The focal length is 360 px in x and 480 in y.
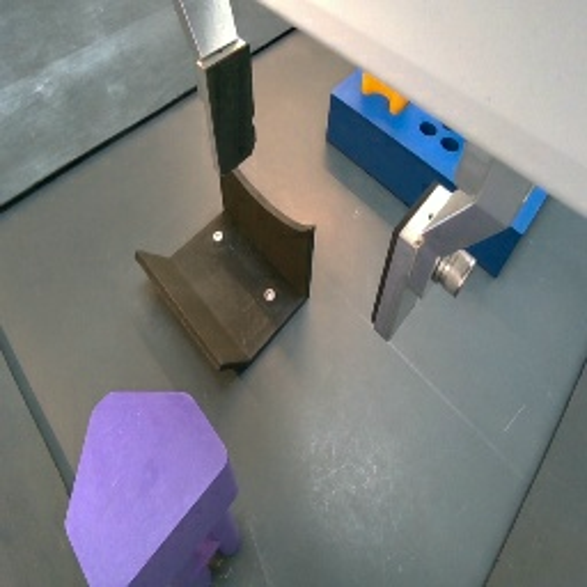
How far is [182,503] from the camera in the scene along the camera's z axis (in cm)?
12.4

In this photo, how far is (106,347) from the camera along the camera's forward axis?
31.9cm

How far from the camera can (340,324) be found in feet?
1.091

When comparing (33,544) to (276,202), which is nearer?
(33,544)

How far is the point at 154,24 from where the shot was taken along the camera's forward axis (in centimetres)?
46.0

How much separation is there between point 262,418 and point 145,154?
0.290 metres

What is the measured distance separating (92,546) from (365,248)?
31.0 cm

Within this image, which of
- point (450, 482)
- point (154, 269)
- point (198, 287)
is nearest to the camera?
point (450, 482)

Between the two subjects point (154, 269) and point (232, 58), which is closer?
point (232, 58)

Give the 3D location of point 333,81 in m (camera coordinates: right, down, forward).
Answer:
(0.066, -0.226, 0.506)

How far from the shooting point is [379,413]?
295 millimetres

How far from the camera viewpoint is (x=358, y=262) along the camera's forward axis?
1.196 feet

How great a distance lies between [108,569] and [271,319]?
8.70 inches

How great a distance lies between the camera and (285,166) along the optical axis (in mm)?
427

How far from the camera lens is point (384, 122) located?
383mm

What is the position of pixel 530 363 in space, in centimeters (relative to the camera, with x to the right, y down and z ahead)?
(21.8, 4.7, 31.7)

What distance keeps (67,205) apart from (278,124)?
10.16 inches

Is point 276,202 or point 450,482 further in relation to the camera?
point 276,202

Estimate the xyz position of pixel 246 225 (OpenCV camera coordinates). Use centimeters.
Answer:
(-4.0, -5.1, 35.8)

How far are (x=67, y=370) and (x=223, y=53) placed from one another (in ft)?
0.894

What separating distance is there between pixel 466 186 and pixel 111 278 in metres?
0.341

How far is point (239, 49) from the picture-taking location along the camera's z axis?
12.8 centimetres

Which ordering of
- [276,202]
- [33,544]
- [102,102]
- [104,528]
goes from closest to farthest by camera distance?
[104,528] < [33,544] < [276,202] < [102,102]
